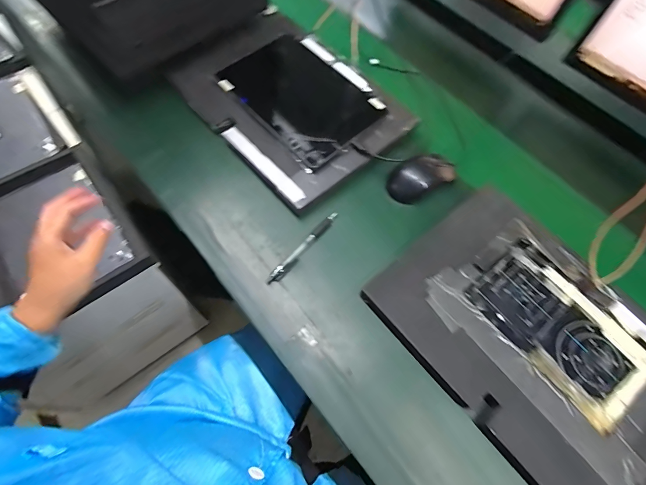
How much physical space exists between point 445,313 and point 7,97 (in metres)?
0.897

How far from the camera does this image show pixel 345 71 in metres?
0.590

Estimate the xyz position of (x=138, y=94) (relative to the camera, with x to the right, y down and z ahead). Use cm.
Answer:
(-31.1, -25.0, 59.7)

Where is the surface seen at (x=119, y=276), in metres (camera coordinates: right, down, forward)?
(-0.326, 0.055, 0.567)

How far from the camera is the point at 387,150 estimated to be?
565 millimetres

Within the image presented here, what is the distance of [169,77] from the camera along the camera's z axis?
0.589 m

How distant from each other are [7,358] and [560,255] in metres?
0.670

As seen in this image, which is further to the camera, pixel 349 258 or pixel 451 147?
pixel 451 147

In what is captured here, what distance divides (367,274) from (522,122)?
0.529 m

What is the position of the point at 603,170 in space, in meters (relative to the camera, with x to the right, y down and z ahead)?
(0.515, -0.132, 0.650)

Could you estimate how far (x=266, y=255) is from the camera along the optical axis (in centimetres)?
49.4

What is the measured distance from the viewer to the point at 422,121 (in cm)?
59.8

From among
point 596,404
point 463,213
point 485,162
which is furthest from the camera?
point 485,162

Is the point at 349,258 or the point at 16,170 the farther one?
the point at 16,170

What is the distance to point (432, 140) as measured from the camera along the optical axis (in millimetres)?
582

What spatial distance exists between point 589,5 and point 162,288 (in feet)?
3.117

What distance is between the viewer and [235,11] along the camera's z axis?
1.910 feet

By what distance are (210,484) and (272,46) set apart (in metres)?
0.644

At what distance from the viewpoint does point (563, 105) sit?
2.207 feet

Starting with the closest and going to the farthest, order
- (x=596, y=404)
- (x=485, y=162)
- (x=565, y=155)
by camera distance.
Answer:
(x=596, y=404) < (x=485, y=162) < (x=565, y=155)

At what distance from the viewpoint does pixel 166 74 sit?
590 millimetres

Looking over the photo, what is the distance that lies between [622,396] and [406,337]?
0.815 ft

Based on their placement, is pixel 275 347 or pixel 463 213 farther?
pixel 463 213
